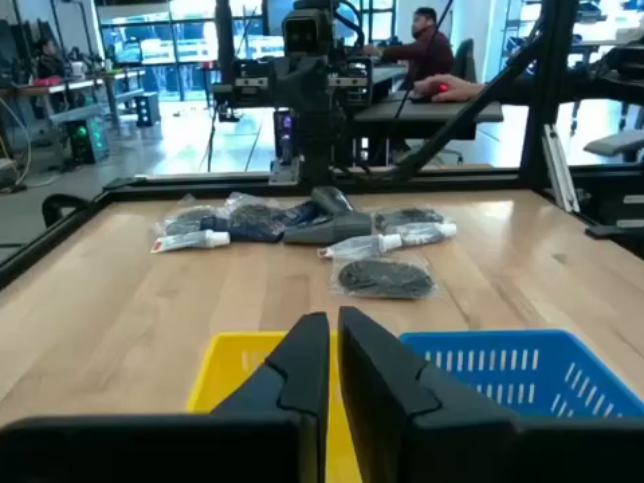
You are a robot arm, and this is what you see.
(1) I need to know which is nearer the camera, the point at <566, 195> or the point at <490, 27>.
Solution: the point at <566, 195>
(2) What's the distance to the point at <157, 30> from the camera position?
Solution: 4364 millimetres
(3) The point at <297, 277> or the point at <629, 95>, farther from camera?
Solution: the point at <629, 95>
(4) What's the depth of the point at <299, 79> in this frame?
Solution: 509 millimetres
(5) distance camera the point at <505, 207>
Solution: 682 millimetres
(6) how far the point at <490, 27> from the point at <157, 30>
Solution: 3221 millimetres
(7) Please give distance of the point at <297, 277> from the point at <505, 207>.
Solution: 373 millimetres
